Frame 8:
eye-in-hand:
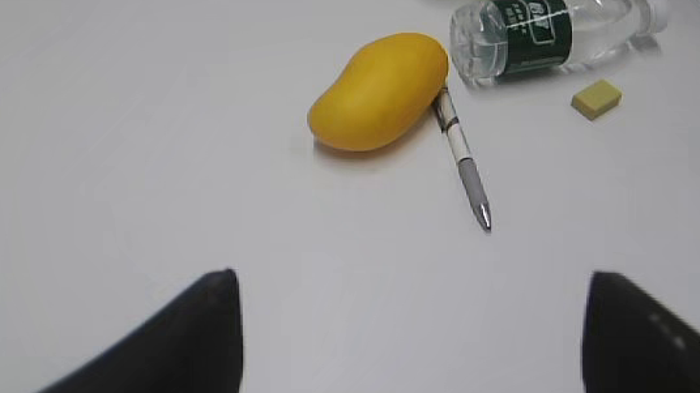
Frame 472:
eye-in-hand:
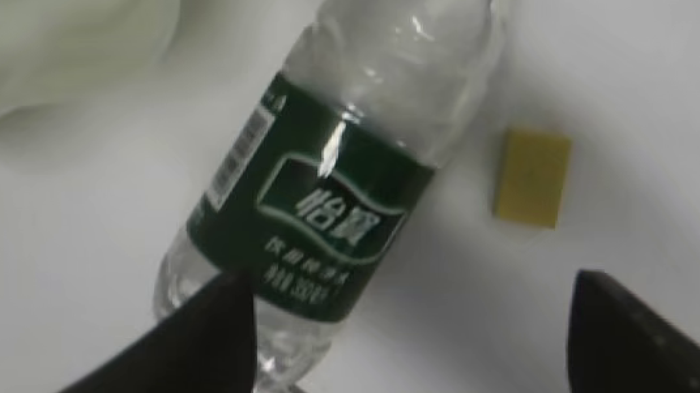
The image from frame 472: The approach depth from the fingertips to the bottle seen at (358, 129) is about 2.6 inches.
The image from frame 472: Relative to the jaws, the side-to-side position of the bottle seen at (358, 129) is 0.5 inches left.
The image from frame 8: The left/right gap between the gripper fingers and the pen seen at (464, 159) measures 1.7 inches right.
